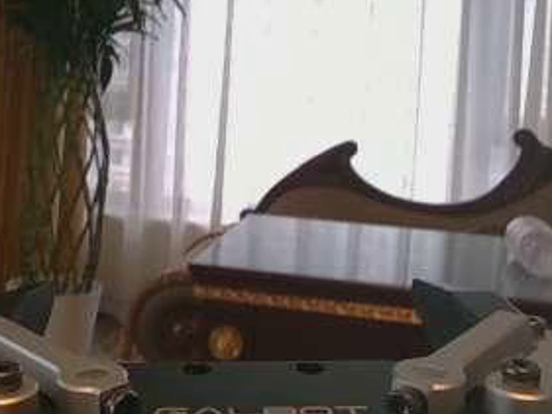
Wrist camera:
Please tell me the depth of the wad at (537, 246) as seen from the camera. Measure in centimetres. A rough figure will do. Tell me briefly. The camera is separated from the wad at (537, 246) by 105cm.
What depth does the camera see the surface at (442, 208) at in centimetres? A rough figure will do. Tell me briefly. From where the picture was taken, the surface at (442, 208) is about 254cm away.
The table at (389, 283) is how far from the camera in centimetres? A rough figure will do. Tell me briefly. From the lens, the table at (389, 283) is about 97cm away.
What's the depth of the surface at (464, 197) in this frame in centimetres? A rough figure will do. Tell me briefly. Looking through the camera, the surface at (464, 197) is about 313cm away.
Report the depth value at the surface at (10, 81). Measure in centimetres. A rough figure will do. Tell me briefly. Along the camera's viewing axis, the surface at (10, 81) is 311cm out.
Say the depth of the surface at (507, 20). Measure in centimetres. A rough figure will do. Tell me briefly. The surface at (507, 20) appears at a camera distance of 303cm.
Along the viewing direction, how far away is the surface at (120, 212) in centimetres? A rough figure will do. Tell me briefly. The depth of the surface at (120, 212) is 330cm.
